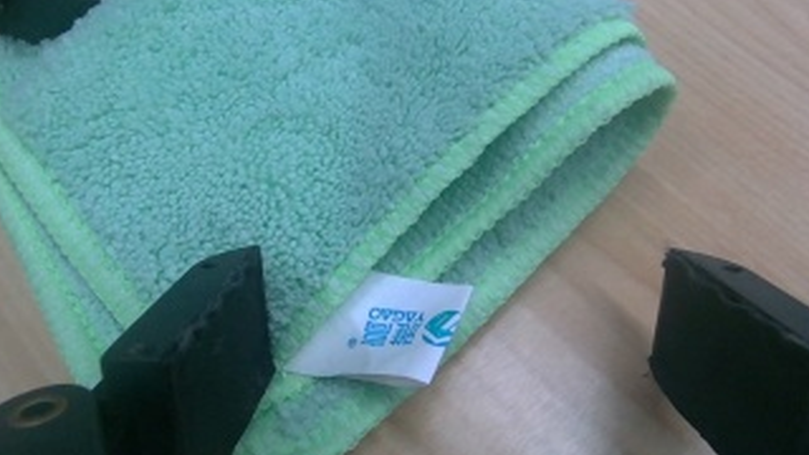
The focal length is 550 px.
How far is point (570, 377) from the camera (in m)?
0.105
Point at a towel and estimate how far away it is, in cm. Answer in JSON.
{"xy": [367, 109], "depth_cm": 9.5}
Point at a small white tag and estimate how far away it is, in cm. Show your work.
Location: (380, 345)
Endpoints: (371, 379), (387, 276)
Size in pixels = sqrt((387 - 371)^2 + (379 - 276)^2) = 104 px
Real size: about 1.6 cm
Distance from the camera = focal length * real size / size in pixels = 550 * 1.6 / 104 = 8.5 cm
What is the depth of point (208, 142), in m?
0.101
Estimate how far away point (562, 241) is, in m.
0.115
